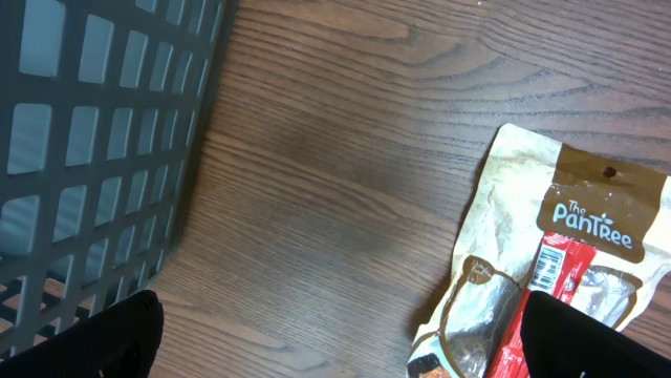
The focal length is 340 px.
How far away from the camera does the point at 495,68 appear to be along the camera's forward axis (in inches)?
9.51

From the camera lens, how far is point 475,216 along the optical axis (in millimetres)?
252

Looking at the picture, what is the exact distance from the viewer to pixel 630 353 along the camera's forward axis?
0.06m

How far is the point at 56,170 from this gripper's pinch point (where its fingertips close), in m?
0.12

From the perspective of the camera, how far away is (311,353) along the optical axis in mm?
306

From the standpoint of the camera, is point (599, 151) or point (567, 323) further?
point (599, 151)

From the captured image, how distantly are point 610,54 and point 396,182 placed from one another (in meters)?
0.17

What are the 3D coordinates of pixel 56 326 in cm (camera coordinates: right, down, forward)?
(-13.3, 6.5, 16.0)

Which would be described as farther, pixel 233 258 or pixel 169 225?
pixel 233 258

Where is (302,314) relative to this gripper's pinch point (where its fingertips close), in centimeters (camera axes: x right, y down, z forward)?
(-2.9, 7.6, 20.6)

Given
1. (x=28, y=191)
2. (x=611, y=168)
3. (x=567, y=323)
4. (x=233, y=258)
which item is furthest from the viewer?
(x=233, y=258)

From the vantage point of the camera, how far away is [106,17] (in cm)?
13.0

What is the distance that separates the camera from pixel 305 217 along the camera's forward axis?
0.28m

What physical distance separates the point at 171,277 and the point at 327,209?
0.545ft

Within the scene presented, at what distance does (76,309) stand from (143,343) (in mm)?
123

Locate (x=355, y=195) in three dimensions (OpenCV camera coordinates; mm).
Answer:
(16, 5, 275)

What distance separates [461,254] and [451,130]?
95mm

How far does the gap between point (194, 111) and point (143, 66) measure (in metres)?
0.07

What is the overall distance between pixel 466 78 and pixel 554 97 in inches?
2.45

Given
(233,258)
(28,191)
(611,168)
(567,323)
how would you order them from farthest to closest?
(233,258), (611,168), (28,191), (567,323)

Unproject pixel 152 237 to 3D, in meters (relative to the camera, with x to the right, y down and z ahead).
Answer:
(-0.128, 0.033, 0.235)

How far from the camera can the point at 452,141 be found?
0.26 meters

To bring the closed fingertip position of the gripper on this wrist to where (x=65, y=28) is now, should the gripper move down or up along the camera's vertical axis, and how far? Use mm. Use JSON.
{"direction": "up", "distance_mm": 89}

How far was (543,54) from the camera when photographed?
0.770 feet

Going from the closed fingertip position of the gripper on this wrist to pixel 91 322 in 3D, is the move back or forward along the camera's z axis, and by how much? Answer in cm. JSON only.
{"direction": "back", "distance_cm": 2.4}

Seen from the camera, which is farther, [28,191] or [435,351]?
[435,351]

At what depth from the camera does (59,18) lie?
0.20 m
